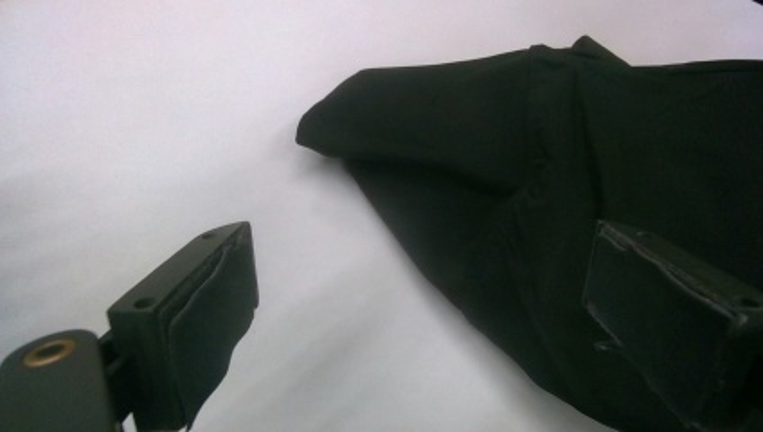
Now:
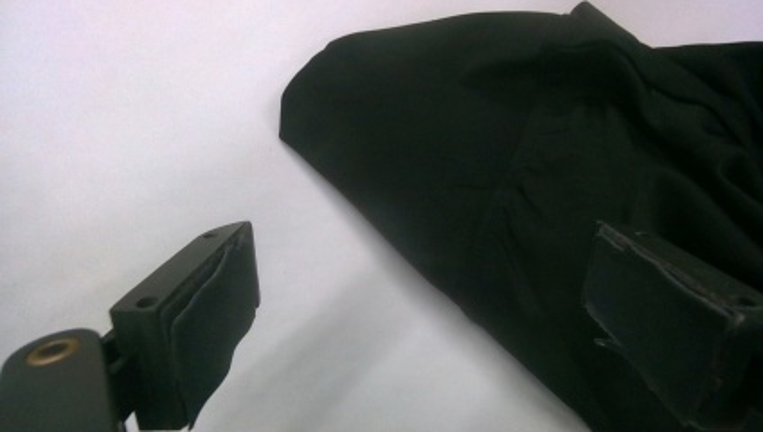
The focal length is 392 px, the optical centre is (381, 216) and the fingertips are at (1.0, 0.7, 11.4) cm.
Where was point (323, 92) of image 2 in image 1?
[347, 115]
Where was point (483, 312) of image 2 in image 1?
[483, 312]
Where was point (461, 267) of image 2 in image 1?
[465, 270]
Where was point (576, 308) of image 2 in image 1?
[577, 311]
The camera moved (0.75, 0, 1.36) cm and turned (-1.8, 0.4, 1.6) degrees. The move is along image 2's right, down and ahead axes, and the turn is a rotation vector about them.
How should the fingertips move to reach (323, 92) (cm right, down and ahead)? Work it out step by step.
Match in image 1: (347, 115)
Lens distortion: small
With the camera's turn undone = (347, 115) rotated by (1.8, -0.4, -1.6) degrees = (341, 103)
Disparity in x = 341 - 323 = 18 px
Pixels from centre = 341 - 381 = -40 px
Depth = (focal length * move right - pixels from centre * move ahead) / disparity = (392 * 0.75 - (-40) * 1.36) / 18 = (294 - (-54.4)) / 18 = 348.4 / 18 = 19.4 cm
Right of the camera = (x - centre x) * depth / focal length = (323 - 381) * 19.4 / 392 = -2.9 cm
Down from the camera = (y - centre y) * depth / focal length = (92 - 216) * 19.4 / 392 = -6.1 cm
Offset = (right, down, depth) - fingertips = (-2.9, -6.1, 19.4) - (1.0, 0.7, 11.4) = (-3.9, -6.8, 8.0) cm
Between the fingers? no
